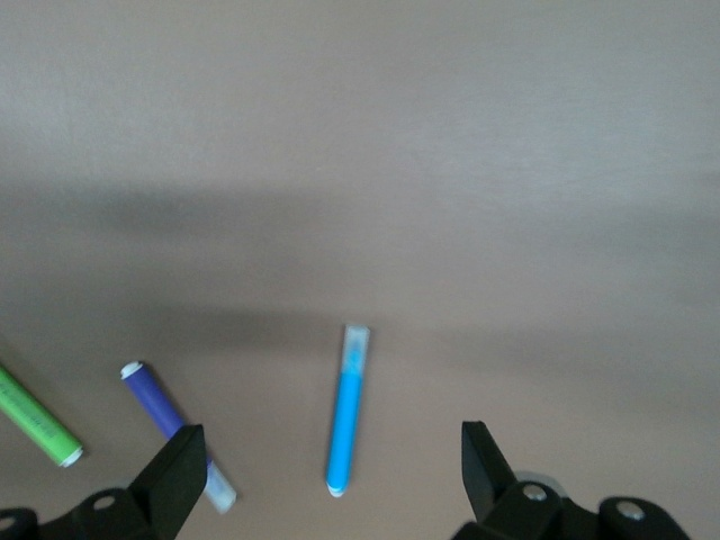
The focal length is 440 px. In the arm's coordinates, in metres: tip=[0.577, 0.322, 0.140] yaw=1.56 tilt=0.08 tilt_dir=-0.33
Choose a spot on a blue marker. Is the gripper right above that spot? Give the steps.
Blue marker: pixel (356, 334)
Spot straight below the gripper: (350, 315)
Error right in the picture ≈ 0.004 m
Error up in the picture ≈ -0.014 m
Picture right, in the arm's axes = (cos(yaw), sin(yaw)) = (cos(1.56), sin(1.56)) = (0.011, 1.000)
Picture up, in the arm's axes = (-sin(yaw), cos(yaw)) = (-1.000, 0.011)
Move = error right × picture right + error up × picture up = 0.004 × (0.011, 1.000) + (-0.014) × (-1.000, 0.011) = (0.014, 0.004) m
Goal = tip + move = (0.577, 0.322) + (0.014, 0.004) = (0.591, 0.326) m
Length of the move = √(0.014² + 0.004²) = 0.015 m
Lined up (within 0.02 m)? 0.015 < 0.02, so yes
